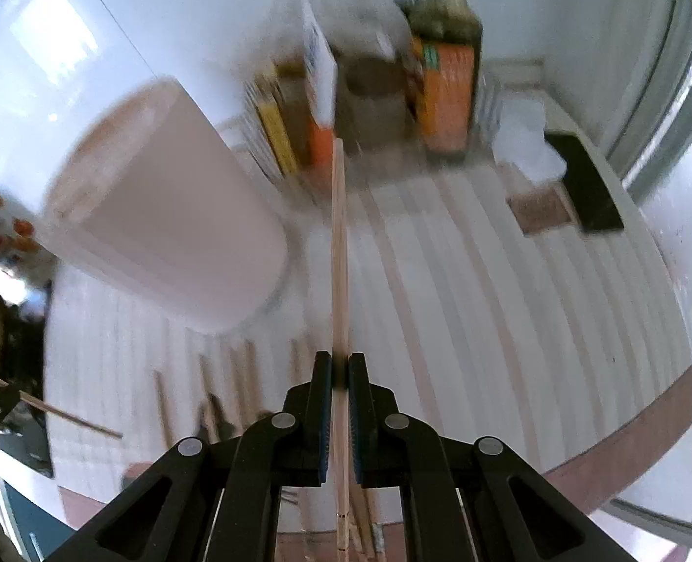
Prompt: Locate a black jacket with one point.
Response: Not in the image.

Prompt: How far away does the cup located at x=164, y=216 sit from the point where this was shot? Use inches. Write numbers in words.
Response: Six inches.

